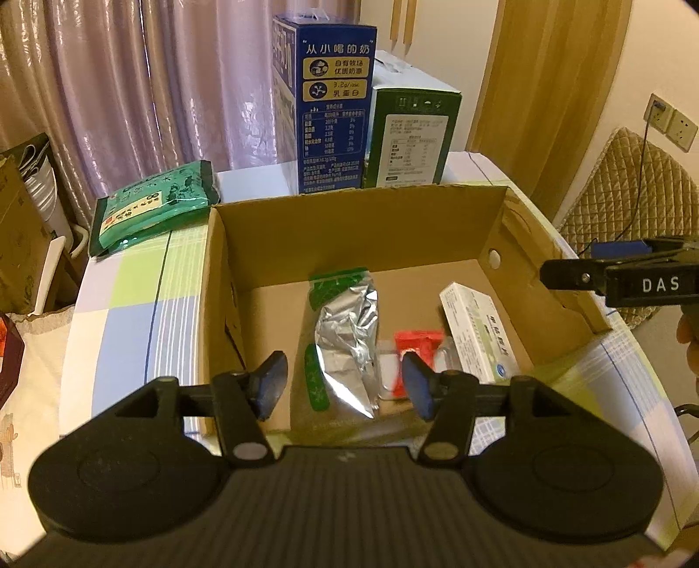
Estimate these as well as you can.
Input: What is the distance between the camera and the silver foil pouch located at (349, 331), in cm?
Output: 31.9
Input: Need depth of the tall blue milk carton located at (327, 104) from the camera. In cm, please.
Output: 33.8
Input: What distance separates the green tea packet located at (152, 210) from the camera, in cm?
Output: 40.4
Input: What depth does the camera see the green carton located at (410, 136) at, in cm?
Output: 39.5
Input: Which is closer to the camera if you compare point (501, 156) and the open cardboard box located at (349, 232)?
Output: open cardboard box located at (349, 232)
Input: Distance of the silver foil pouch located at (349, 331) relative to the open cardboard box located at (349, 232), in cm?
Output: 10.5
